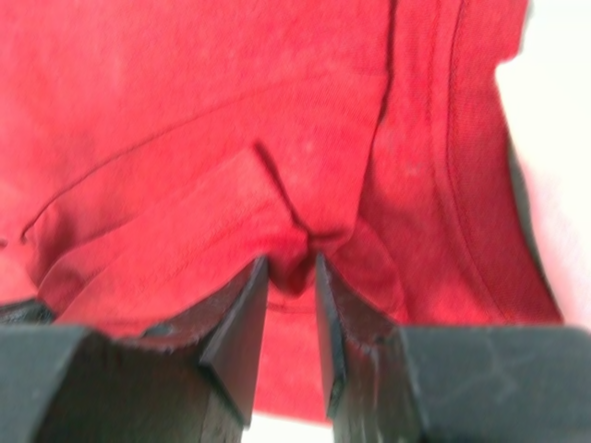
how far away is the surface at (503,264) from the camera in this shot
approximately 135 mm
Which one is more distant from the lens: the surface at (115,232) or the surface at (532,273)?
the surface at (115,232)
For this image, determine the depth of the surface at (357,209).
approximately 140 mm
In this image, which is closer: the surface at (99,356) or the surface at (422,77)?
the surface at (99,356)
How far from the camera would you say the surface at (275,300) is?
approximately 168 mm
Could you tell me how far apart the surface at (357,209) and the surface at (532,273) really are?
approximately 68 mm
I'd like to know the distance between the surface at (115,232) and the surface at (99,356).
approximately 164 mm
